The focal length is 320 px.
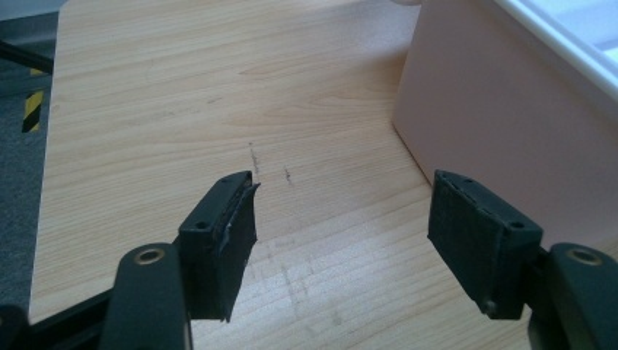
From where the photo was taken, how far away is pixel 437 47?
0.178 meters

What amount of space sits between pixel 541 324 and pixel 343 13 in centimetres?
33.8

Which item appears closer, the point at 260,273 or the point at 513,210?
the point at 513,210

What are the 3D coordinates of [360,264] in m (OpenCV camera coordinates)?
(0.033, 0.056, 0.196)

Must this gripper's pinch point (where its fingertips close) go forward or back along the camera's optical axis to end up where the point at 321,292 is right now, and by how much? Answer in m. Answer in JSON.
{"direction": "forward", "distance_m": 0.075}

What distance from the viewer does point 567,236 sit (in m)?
0.144

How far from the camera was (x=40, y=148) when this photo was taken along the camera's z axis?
106.7cm

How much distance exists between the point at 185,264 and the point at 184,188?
0.163 m

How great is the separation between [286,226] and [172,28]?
0.246 m

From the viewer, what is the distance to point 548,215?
151mm

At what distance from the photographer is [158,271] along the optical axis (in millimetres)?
63

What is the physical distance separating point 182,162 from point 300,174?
0.290 ft

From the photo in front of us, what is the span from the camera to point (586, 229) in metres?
0.140

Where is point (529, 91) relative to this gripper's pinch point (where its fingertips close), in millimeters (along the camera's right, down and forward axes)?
(85, -42, 22)

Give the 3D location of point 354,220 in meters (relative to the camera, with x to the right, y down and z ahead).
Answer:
(0.032, 0.031, 0.211)

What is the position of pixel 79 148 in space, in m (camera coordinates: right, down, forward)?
(-0.175, -0.020, 0.240)

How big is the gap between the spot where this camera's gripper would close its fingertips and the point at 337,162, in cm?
12.5

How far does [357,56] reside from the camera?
0.982 ft

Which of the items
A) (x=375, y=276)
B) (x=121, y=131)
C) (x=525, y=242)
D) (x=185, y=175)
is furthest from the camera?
(x=121, y=131)

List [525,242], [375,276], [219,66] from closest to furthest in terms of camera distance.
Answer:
1. [525,242]
2. [375,276]
3. [219,66]

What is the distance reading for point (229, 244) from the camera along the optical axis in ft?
0.256

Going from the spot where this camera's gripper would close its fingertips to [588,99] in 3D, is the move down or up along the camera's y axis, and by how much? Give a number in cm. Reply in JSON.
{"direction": "up", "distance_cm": 3.3}

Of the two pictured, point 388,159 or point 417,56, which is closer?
point 417,56

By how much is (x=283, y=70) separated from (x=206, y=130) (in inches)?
3.60

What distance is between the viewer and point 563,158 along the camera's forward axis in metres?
0.134

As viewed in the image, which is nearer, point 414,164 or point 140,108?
point 414,164

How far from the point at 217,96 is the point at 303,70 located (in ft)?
0.265
